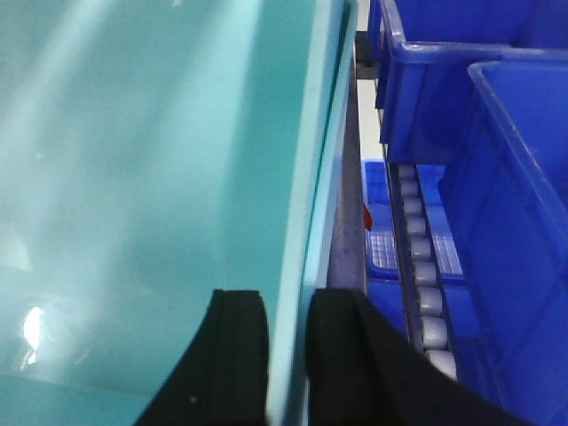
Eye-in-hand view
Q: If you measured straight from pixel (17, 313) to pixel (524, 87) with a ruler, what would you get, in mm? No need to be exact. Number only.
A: 526
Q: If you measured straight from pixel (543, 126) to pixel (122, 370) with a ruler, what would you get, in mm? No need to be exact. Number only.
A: 530
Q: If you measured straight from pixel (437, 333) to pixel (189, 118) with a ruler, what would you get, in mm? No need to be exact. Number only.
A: 361
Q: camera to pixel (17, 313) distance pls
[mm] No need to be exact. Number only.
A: 220
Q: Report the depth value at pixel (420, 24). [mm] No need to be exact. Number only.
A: 845
